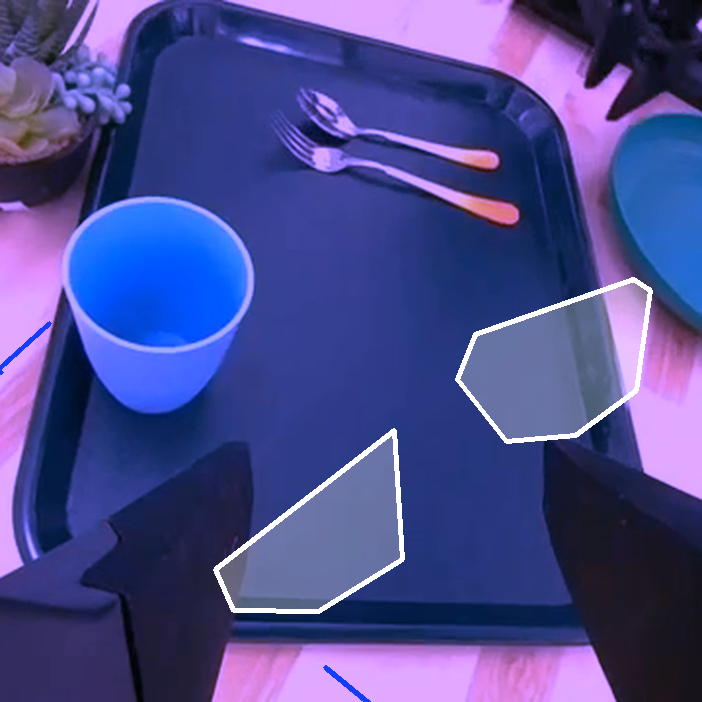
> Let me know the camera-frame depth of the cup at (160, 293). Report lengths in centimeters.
33.7
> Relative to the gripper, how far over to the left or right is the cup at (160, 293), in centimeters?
left: 10.5
